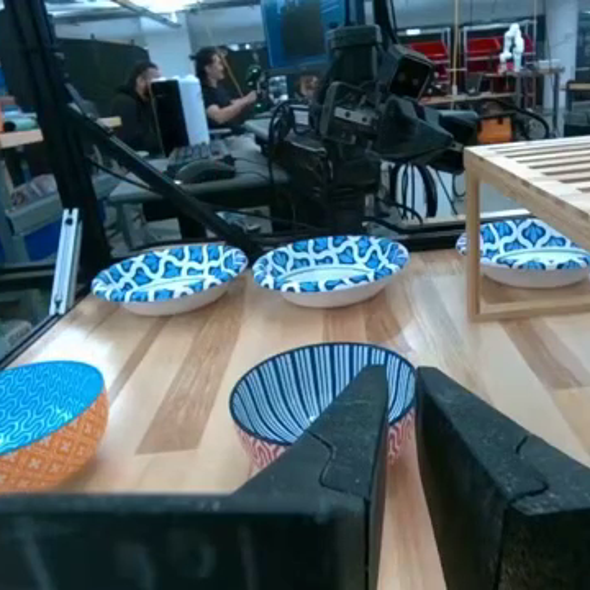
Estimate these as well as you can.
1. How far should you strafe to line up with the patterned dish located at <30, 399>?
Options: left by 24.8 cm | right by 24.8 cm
left by 24.8 cm
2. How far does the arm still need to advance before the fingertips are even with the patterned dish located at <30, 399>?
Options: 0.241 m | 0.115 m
0.241 m
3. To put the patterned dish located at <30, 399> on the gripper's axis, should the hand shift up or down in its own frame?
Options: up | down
down
